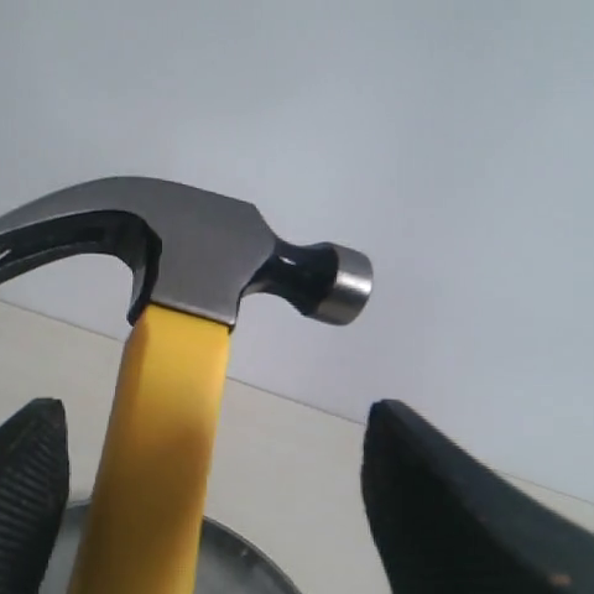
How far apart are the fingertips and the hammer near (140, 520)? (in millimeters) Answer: 25 mm
